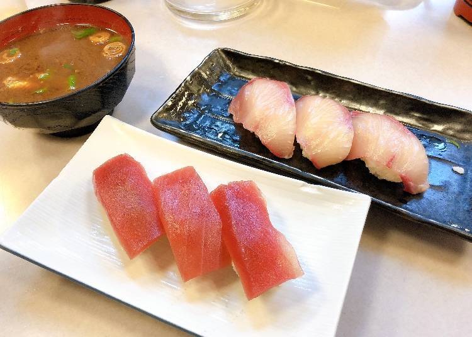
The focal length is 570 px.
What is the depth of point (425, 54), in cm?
56.2
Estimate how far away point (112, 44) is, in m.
0.453
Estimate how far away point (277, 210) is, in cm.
38.3
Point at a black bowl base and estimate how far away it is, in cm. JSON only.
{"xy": [79, 129], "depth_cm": 45.1}
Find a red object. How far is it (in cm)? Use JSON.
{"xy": [254, 239], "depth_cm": 34.2}
